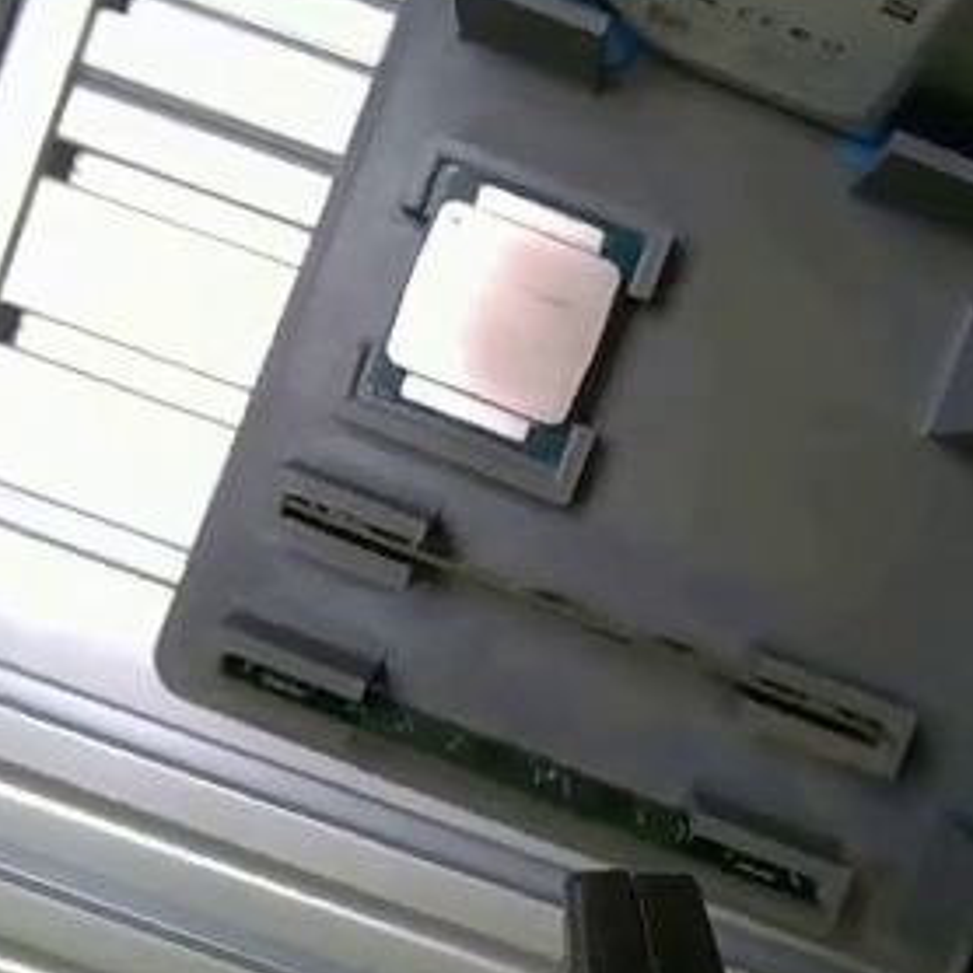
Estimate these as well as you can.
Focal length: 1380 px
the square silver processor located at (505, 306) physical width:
0.042 m
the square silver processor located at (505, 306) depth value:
0.293 m
